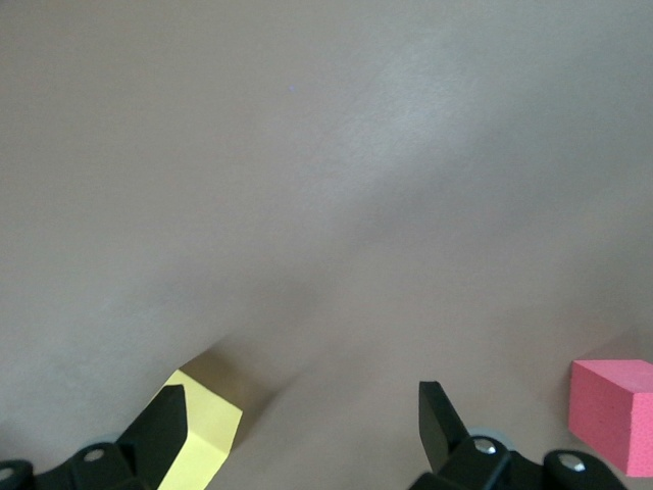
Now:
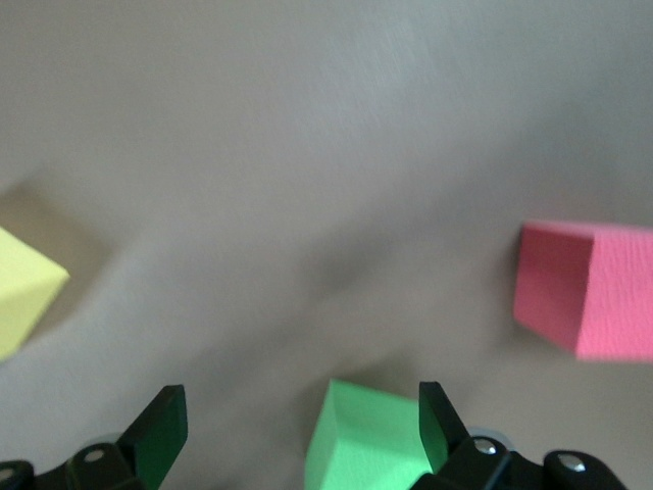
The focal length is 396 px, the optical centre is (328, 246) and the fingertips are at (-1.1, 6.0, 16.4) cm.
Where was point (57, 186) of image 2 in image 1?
[236, 350]
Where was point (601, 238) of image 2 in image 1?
[639, 394]
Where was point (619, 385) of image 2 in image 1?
out of view
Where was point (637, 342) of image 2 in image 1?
out of view
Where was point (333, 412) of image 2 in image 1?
out of view
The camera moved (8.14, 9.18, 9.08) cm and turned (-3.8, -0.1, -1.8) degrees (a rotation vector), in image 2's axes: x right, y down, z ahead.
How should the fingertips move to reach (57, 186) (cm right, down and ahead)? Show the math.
Match in image 1: (236, 350)
Lens distortion: small
Without the rotation = (236, 350) rotated by (3.8, 0.1, 1.8) degrees = (235, 319)
Parallax in x = 235 - 57 = 178 px
Pixels from centre = 235 - 328 = -93 px
Depth = (focal length * move right - pixels from centre * move ahead) / parallax = (396 * 8.14 - (-93) * 9.08) / 178 = (3223.44 - (-844.44)) / 178 = 4067.88 / 178 = 22.9 cm
Right of the camera ~ -15.9 cm
Down from the camera ~ -3.5 cm
Offset = (right, down, depth) - fingertips = (-15.9, -3.5, 22.9) - (-1.1, 6.0, 16.4) = (-14.8, -9.5, 6.5) cm
Between the fingers? no
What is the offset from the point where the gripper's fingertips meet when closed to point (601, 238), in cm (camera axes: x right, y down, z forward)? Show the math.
Match in image 1: (639, 394)
Lens distortion: small
Without the rotation = (639, 394) rotated by (3.8, 0.1, 1.8) degrees = (629, 374)
Parallax in y = 374 - 238 = 136 px
Pixels from centre = 374 - 246 = 128 px
Depth = (focal length * move down - pixels from centre * move ahead) / parallax = (396 * 9.18 - 128 * 9.08) / 136 = (3635.28 - 1162.24) / 136 = 2473.04 / 136 = 18.2 cm
Right of the camera ~ 12.7 cm
Down from the camera ~ -0.4 cm
Offset = (right, down, depth) - fingertips = (12.7, -0.4, 18.2) - (-1.1, 6.0, 16.4) = (13.8, -6.4, 1.8) cm
Between the fingers? no
